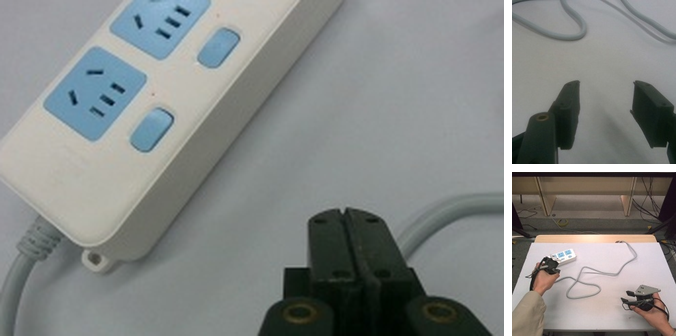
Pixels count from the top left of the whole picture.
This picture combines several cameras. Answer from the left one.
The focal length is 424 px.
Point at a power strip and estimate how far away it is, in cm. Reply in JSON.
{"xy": [168, 98], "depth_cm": 16.3}
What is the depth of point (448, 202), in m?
0.162
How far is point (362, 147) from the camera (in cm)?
17.8
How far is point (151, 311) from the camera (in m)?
0.171
